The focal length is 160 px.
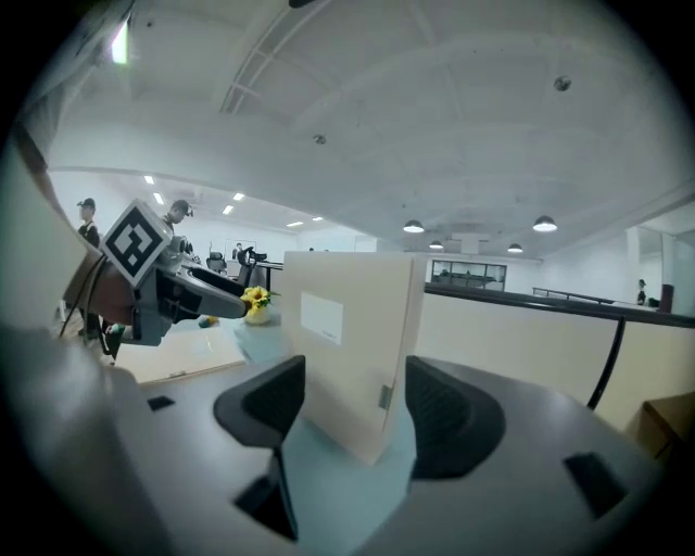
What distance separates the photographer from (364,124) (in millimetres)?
2257

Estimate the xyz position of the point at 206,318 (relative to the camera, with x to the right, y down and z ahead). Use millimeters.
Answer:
(-638, 191, 548)

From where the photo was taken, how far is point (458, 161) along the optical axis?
2656mm

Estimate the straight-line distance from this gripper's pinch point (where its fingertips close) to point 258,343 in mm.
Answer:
565

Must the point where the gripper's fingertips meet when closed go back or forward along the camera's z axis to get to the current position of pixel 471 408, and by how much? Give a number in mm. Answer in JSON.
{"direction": "back", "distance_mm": 64}

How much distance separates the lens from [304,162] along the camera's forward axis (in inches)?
113.07

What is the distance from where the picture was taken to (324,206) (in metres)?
3.589

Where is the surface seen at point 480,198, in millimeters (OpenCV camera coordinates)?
(3476, -2116, 3620)

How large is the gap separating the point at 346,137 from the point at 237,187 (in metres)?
2.193

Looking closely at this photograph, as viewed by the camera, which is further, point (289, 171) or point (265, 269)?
point (289, 171)

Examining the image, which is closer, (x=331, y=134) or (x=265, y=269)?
(x=265, y=269)

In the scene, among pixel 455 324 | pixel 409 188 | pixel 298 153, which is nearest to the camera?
pixel 455 324

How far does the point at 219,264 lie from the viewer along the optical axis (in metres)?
2.940

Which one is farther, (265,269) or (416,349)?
(265,269)

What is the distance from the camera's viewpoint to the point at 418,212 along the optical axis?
5265 mm

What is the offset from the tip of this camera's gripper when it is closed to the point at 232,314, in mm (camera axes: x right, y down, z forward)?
(-139, -5, 59)

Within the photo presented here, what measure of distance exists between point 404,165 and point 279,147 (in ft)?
8.674

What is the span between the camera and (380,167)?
3.418 m

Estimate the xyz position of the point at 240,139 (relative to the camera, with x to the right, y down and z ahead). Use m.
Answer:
(-1.889, -2.231, 1.897)

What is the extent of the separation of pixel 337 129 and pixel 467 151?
2516 mm

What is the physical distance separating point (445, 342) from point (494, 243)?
6865 mm

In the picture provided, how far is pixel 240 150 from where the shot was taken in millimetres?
1973

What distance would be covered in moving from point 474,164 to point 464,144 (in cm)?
62.1

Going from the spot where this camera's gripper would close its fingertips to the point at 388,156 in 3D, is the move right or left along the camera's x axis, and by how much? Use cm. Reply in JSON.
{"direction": "right", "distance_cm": 71.9}

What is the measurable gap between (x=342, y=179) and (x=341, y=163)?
398 millimetres

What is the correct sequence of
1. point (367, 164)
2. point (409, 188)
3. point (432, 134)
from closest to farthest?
point (432, 134)
point (367, 164)
point (409, 188)

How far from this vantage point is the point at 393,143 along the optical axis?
2.643m
